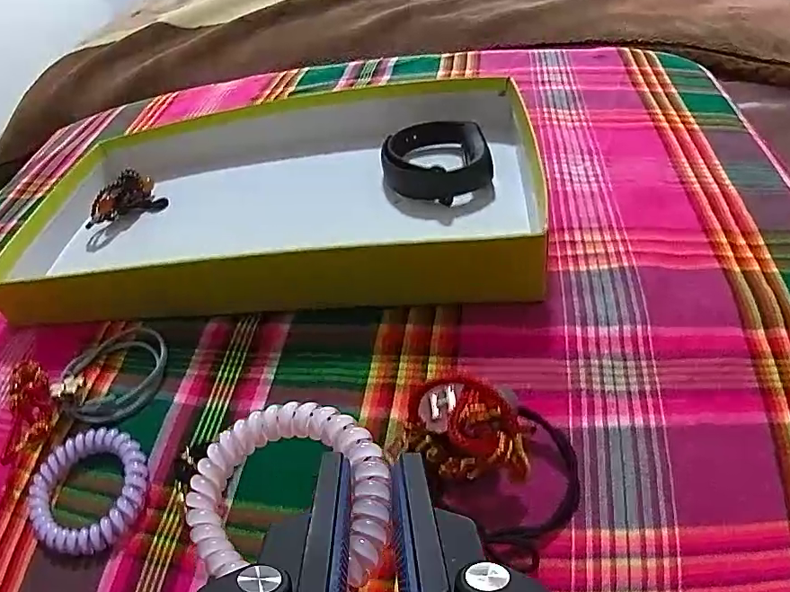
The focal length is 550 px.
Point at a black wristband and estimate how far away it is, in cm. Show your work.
Position in the image: (416, 181)
Endpoints: (382, 163), (492, 163)
Size in pixels = 492 - 382 = 110 px
Real size ~ 5.3 cm
Depth = focal length * real size / size in pixels = 550 * 5.3 / 110 = 26.5 cm
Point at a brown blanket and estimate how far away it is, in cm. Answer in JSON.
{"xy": [741, 3], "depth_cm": 58.8}
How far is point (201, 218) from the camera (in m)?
0.293
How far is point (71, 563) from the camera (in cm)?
16.3
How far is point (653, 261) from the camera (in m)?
0.207
